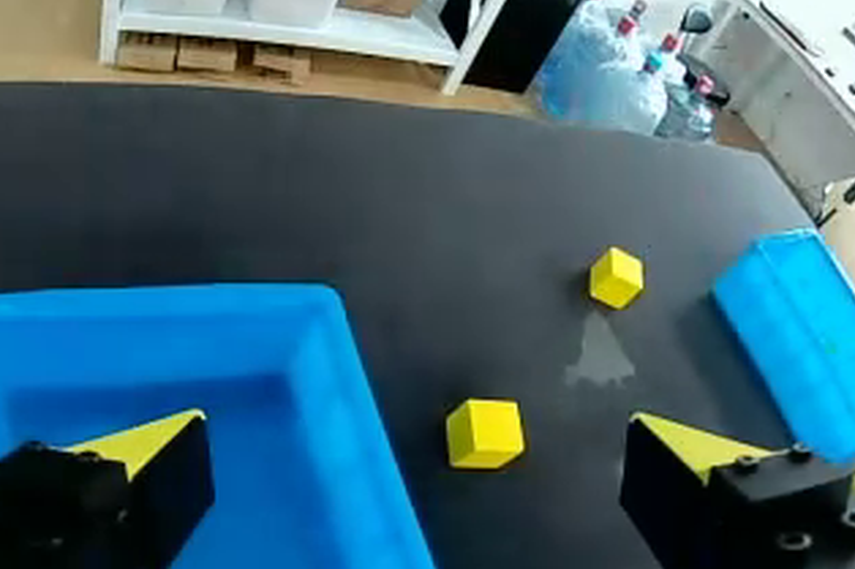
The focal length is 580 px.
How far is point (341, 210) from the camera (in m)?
0.385
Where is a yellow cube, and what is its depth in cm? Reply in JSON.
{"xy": [483, 431], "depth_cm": 28.3}
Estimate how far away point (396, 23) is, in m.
1.767
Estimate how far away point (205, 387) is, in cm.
26.5
